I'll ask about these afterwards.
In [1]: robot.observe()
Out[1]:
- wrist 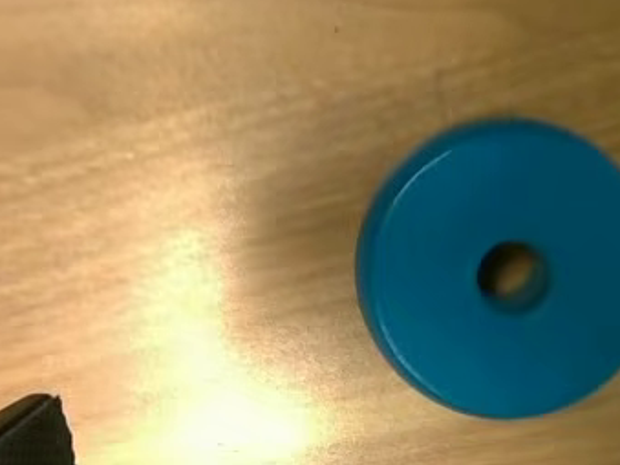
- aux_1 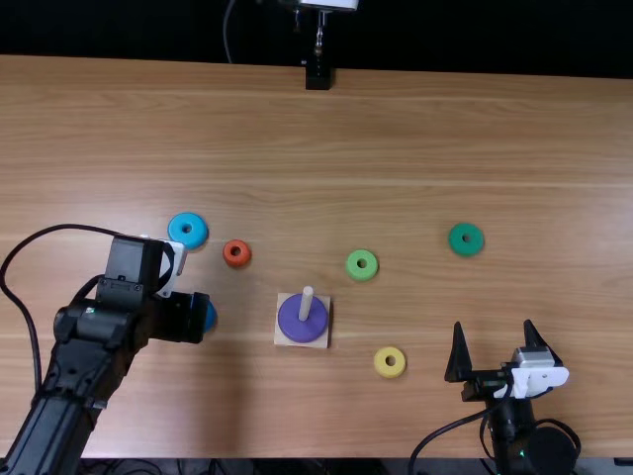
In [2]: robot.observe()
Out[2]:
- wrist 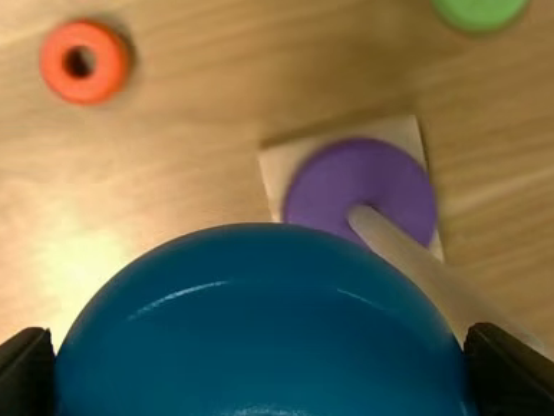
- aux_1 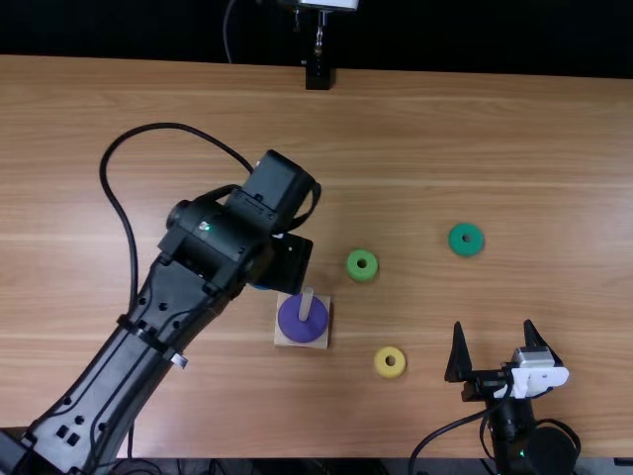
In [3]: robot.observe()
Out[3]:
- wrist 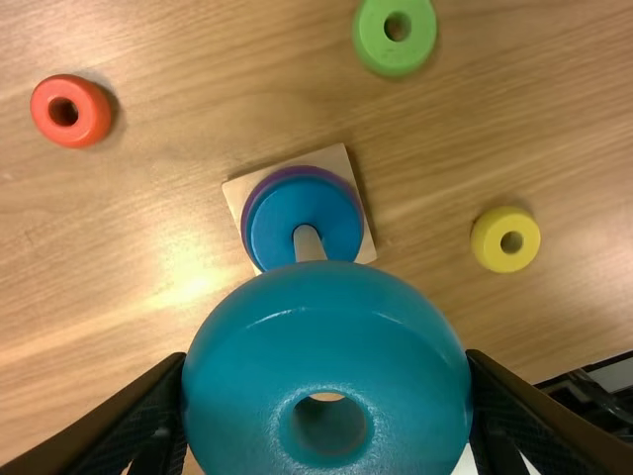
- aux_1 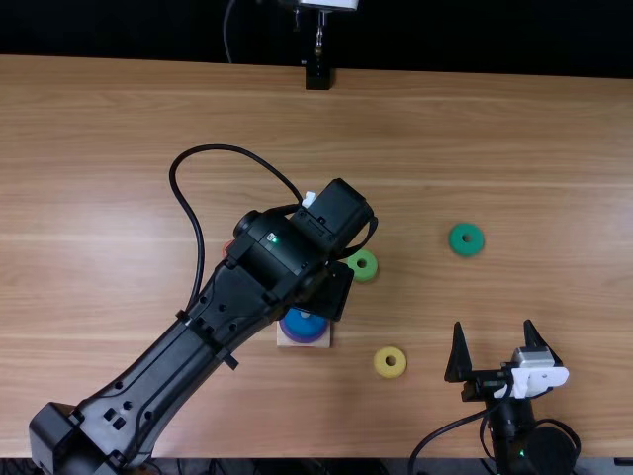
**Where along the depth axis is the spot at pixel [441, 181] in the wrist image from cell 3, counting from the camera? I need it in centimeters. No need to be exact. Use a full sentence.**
The spot at pixel [441, 181] in the wrist image from cell 3 appears at a camera distance of 28 centimetres.

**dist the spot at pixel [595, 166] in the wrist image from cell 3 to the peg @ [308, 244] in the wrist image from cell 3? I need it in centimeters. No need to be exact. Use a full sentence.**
From the spot at pixel [595, 166] in the wrist image from cell 3 to the peg @ [308, 244] in the wrist image from cell 3 it is 24 centimetres.

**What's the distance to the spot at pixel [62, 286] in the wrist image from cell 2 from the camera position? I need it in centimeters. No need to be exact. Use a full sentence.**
Relative to the camera, the spot at pixel [62, 286] in the wrist image from cell 2 sits at a depth of 31 centimetres.

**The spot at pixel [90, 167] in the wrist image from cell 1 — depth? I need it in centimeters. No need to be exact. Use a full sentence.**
The spot at pixel [90, 167] in the wrist image from cell 1 is at a depth of 17 centimetres.

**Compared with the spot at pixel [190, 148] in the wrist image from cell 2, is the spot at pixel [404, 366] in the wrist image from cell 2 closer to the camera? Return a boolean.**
True

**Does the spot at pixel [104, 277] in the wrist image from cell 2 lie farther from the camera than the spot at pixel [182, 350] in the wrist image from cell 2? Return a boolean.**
True

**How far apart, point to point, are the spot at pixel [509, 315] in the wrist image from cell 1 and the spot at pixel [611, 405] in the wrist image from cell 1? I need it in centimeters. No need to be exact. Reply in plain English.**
Straight-line distance, the spot at pixel [509, 315] in the wrist image from cell 1 to the spot at pixel [611, 405] in the wrist image from cell 1: 4 centimetres.

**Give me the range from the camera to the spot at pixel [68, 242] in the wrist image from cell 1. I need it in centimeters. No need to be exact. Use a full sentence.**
The distance from the camera to the spot at pixel [68, 242] in the wrist image from cell 1 comes out to 18 centimetres.

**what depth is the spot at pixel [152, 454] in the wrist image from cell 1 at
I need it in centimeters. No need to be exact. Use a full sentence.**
The scene depth at the spot at pixel [152, 454] in the wrist image from cell 1 is 18 centimetres.

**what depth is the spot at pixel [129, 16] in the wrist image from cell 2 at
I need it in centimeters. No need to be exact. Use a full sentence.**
Measured from the camera, the spot at pixel [129, 16] in the wrist image from cell 2 is 28 centimetres away.

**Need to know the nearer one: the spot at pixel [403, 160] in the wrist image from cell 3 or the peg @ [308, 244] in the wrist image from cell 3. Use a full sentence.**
The nearer to the camera, of the spot at pixel [403, 160] in the wrist image from cell 3 and the peg @ [308, 244] in the wrist image from cell 3, is the peg @ [308, 244] in the wrist image from cell 3.

